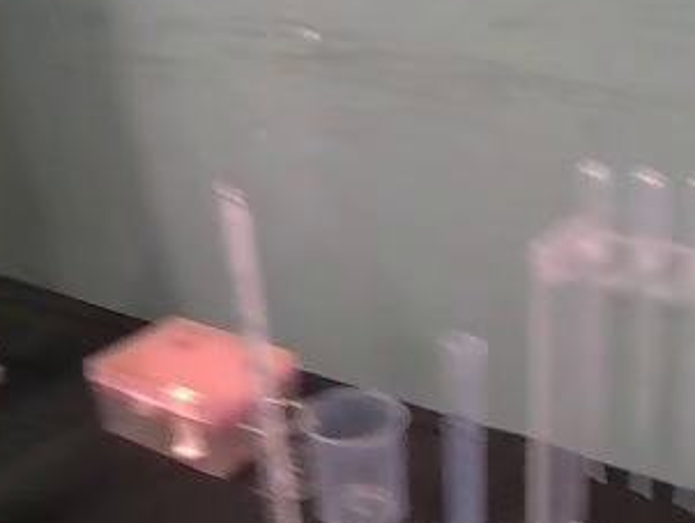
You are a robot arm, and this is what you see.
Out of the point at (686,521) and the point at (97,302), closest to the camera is the point at (686,521).
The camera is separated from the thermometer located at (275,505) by 540 millimetres.
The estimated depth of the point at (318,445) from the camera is 485 millimetres.
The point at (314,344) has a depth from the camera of 1089 millimetres.
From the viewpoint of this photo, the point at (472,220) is 874 millimetres away.
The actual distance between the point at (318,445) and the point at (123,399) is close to 178 millimetres.
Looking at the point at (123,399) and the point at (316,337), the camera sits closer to the point at (123,399).
